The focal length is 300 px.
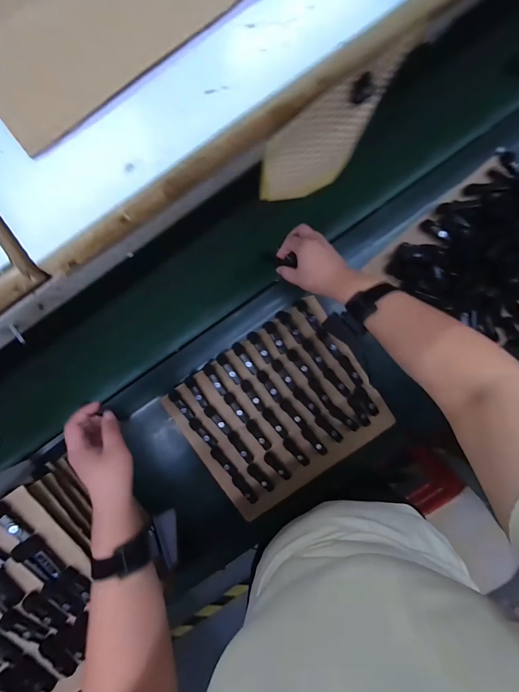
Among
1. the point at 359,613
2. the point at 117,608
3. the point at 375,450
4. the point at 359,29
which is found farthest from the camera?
the point at 375,450

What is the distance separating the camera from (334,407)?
1.833ft

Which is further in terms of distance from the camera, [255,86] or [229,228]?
[229,228]

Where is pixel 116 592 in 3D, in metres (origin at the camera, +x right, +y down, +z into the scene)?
(-0.161, 0.279, 0.334)

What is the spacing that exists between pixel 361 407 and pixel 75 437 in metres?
0.464

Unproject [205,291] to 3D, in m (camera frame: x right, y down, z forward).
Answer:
(-0.105, -0.106, 0.571)

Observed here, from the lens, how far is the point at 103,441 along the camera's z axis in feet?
1.224

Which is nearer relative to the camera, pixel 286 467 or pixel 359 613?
pixel 359 613

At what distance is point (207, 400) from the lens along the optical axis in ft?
1.837

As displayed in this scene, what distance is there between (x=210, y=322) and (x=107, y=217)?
0.465m

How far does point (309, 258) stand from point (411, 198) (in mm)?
368

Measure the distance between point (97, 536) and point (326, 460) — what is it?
385 mm

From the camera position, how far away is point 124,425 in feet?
1.870

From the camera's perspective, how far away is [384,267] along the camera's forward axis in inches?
22.30

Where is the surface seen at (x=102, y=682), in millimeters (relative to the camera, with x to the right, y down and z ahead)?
(-161, 347, 305)

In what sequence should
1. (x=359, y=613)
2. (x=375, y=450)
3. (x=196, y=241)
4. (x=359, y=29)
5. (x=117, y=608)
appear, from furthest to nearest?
(x=375, y=450), (x=196, y=241), (x=117, y=608), (x=359, y=613), (x=359, y=29)

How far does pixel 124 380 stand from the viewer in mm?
601

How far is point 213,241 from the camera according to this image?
54.4cm

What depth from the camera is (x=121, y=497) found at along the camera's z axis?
36.9cm

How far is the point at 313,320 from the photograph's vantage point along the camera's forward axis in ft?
1.786

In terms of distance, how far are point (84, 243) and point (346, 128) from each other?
0.202 metres

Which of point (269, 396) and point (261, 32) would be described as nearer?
point (261, 32)

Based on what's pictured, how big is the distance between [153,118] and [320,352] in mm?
462
